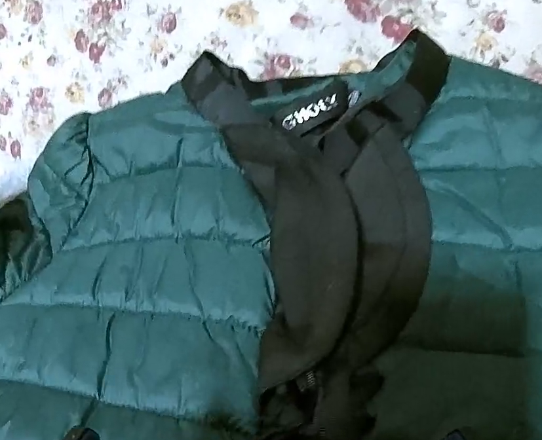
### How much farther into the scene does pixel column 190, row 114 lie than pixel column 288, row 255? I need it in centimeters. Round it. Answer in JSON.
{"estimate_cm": 6}

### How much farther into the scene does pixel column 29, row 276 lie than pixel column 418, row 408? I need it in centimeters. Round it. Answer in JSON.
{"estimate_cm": 9}

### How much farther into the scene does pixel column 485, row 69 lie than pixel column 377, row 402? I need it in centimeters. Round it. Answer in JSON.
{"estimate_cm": 8}

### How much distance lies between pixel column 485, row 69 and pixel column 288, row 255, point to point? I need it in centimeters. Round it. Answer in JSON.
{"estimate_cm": 18}

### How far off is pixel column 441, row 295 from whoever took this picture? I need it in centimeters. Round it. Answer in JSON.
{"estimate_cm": 17}

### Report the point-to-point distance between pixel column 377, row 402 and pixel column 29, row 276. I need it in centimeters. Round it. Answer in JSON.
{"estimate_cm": 22}

